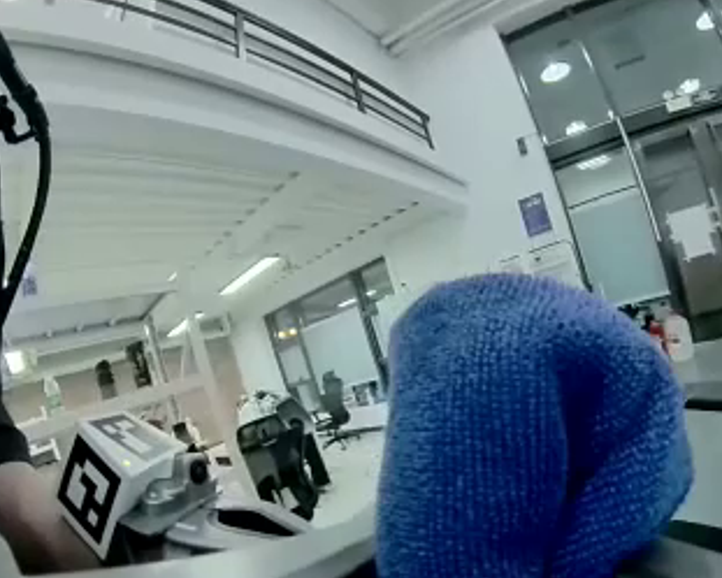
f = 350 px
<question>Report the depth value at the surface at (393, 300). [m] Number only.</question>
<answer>4.38</answer>
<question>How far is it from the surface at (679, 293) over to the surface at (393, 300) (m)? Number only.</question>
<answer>3.35</answer>
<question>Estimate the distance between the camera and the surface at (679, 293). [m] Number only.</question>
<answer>2.71</answer>
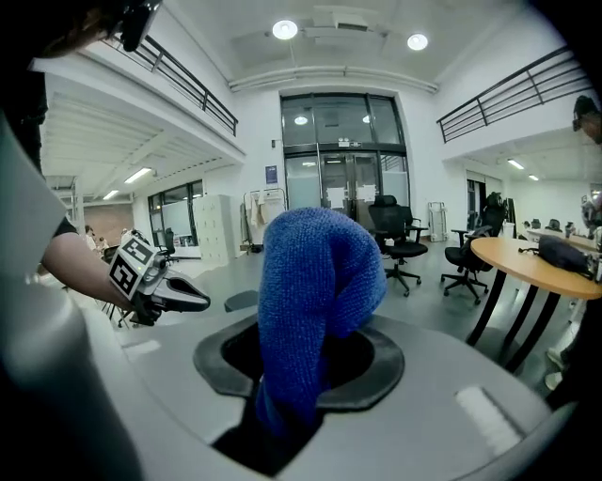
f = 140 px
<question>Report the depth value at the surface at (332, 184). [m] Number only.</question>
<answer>3.56</answer>
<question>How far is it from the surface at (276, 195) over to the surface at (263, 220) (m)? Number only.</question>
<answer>0.66</answer>
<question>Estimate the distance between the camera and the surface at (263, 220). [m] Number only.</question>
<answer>3.32</answer>
